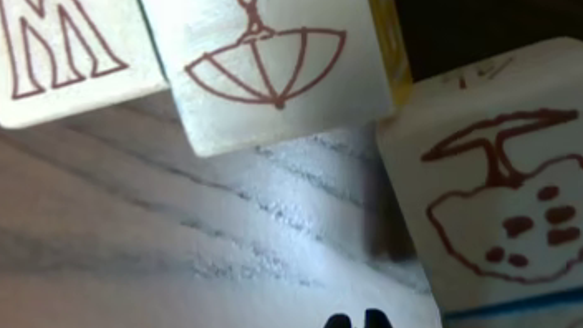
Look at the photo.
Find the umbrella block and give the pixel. (272, 24)
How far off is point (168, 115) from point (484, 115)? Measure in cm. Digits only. 6.8
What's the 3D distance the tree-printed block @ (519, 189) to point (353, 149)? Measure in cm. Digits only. 4.0
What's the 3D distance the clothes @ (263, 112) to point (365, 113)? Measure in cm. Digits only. Clothes not visible.
